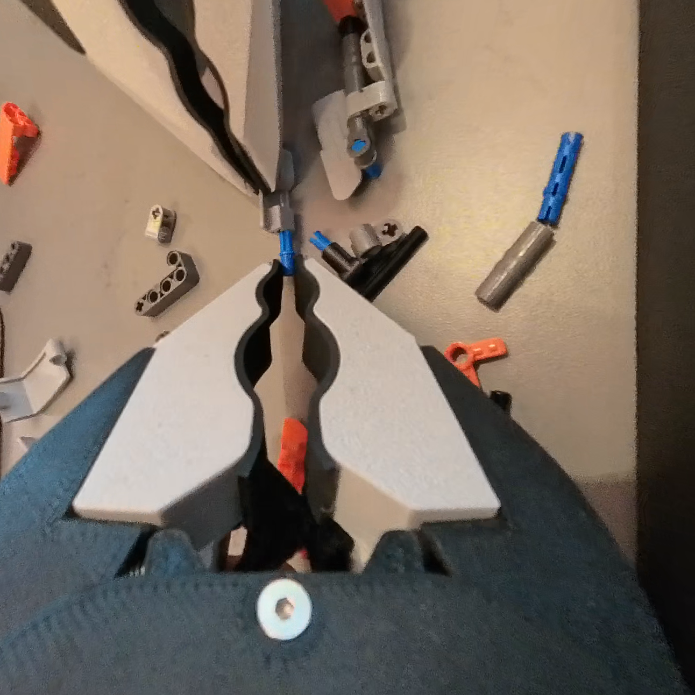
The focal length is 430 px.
Of the spot at pixel x=69, y=253 and the spot at pixel x=692, y=271, the more remote from the camera is the spot at pixel x=69, y=253.
The camera sees the spot at pixel x=83, y=7 at a depth of 3.9 inches.
Looking at the spot at pixel x=494, y=374 and the spot at pixel x=80, y=206, what sits nearer the lens is the spot at pixel x=494, y=374.
The distance separating the spot at pixel x=494, y=374 and the spot at pixel x=83, y=7 is roughly 5.9 inches.
Measured from the camera, the farther of the spot at pixel x=172, y=503 and the spot at pixel x=566, y=41 is the spot at pixel x=566, y=41.
Measured in 3D, the distance from the spot at pixel x=566, y=41 to the spot at pixel x=172, y=503 is 5.9 inches.
